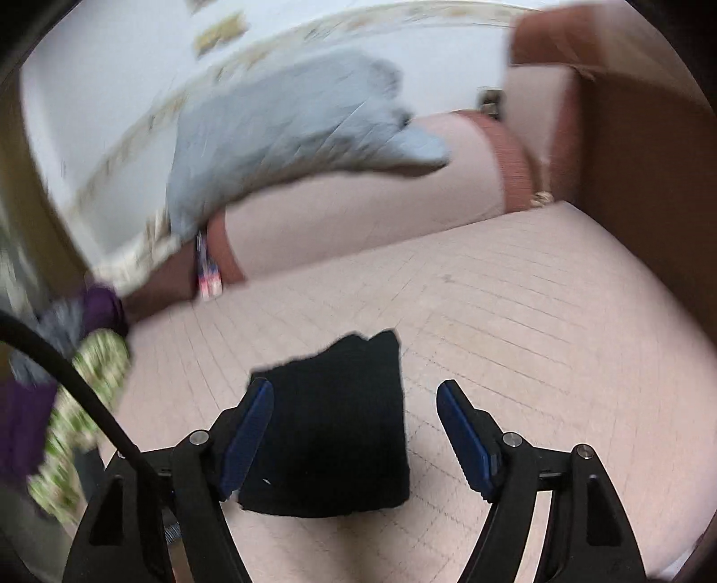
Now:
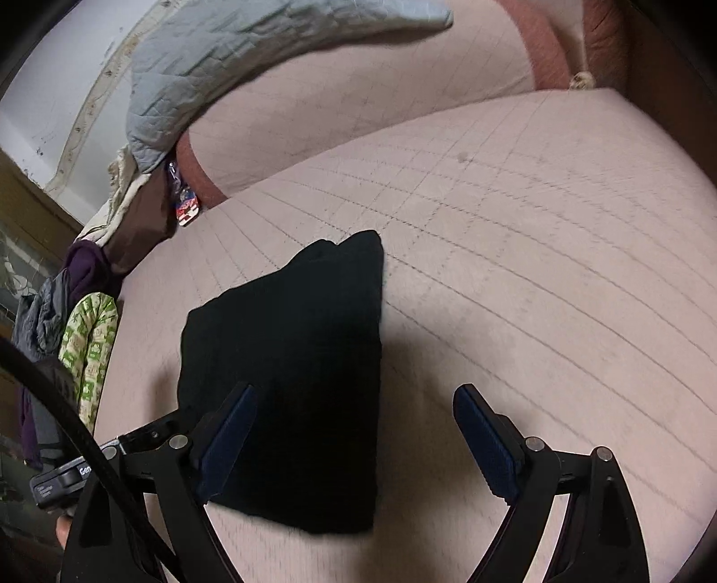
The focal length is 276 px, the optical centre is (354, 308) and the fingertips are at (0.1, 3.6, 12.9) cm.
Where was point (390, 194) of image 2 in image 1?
[399, 303]
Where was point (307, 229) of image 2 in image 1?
[336, 323]
